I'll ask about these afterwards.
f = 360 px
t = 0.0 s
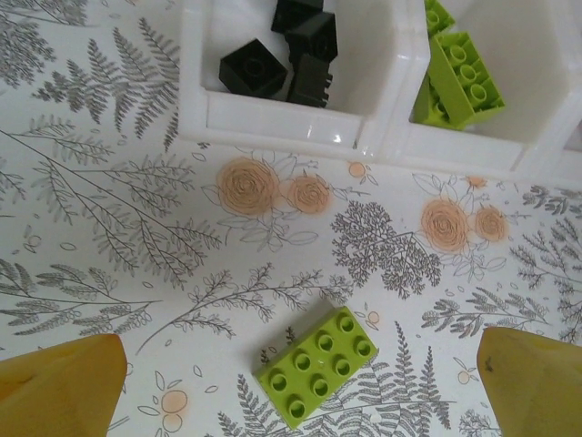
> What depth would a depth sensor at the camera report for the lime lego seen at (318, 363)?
about 0.191 m
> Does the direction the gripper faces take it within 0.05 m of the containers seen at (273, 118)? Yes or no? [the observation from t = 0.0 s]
yes
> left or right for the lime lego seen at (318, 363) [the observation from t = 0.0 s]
right
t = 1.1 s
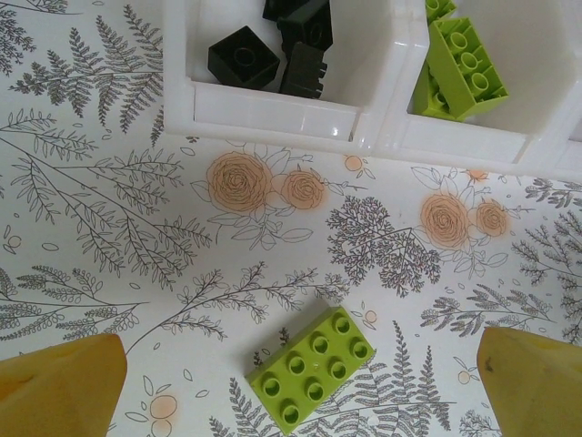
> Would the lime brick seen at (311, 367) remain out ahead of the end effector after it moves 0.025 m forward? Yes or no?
yes
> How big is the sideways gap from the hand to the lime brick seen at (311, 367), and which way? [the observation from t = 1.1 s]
0.007 m right
